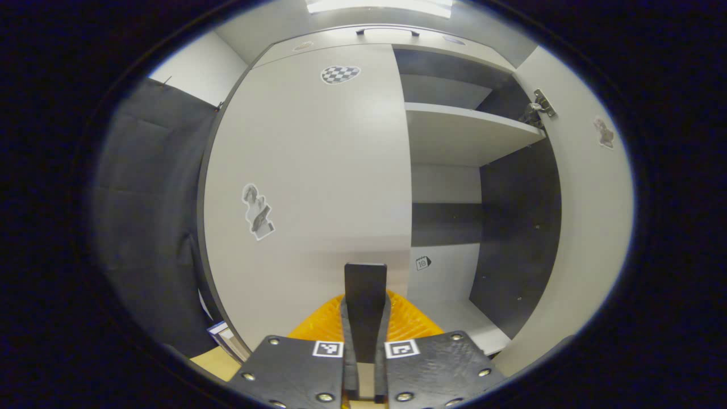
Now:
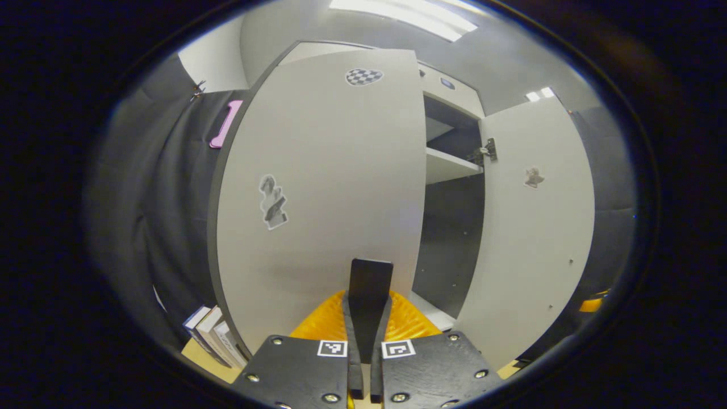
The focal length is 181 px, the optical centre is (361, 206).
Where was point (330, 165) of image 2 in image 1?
[308, 168]
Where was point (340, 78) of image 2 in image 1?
[313, 79]
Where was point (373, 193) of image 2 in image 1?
[355, 191]
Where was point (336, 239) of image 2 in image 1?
[321, 244]
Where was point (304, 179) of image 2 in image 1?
[285, 187]
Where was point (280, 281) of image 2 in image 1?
[278, 283]
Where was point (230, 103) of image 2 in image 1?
hidden
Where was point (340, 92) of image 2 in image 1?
[313, 93]
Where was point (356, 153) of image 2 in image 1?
[333, 150]
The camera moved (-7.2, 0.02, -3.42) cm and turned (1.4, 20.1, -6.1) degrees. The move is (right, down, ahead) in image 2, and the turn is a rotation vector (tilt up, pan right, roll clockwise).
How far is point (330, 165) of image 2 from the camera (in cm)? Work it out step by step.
In image 1: (308, 168)
Lens distortion: too large to triangulate
Depth ≈ 17.7 cm
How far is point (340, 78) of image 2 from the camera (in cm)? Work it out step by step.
In image 1: (313, 79)
Lens distortion: too large to triangulate
Depth ≈ 18.5 cm
